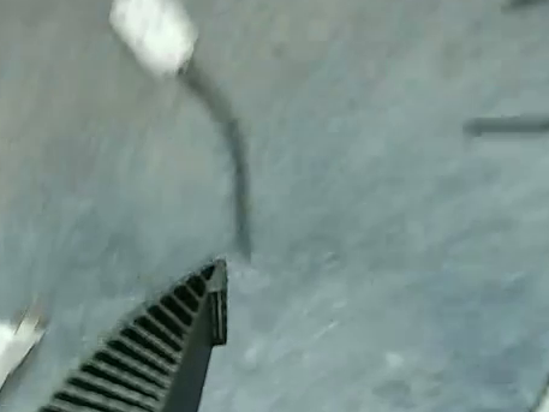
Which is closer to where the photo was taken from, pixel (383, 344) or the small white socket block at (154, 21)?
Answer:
Closer: pixel (383, 344)
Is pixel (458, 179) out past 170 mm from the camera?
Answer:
Yep.
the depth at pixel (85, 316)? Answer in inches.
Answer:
10.8 in from the camera.
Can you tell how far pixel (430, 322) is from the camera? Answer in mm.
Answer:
The camera is 224 mm from pixel (430, 322).
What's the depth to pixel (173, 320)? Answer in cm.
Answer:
Roughly 10.6 cm.
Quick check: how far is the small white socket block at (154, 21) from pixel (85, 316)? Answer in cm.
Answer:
16.0 cm
